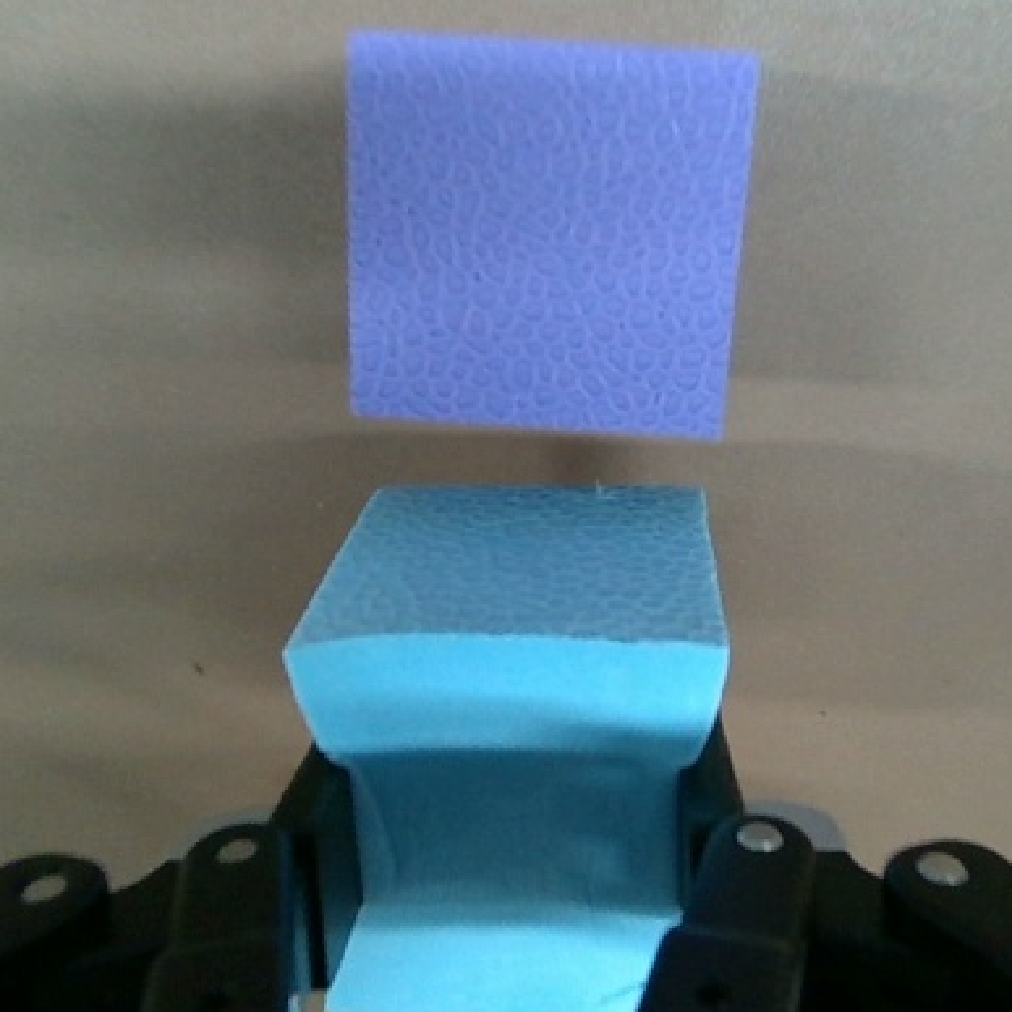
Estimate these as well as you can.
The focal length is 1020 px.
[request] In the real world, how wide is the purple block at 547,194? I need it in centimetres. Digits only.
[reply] 5.8
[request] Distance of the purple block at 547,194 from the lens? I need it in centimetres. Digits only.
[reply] 14.7
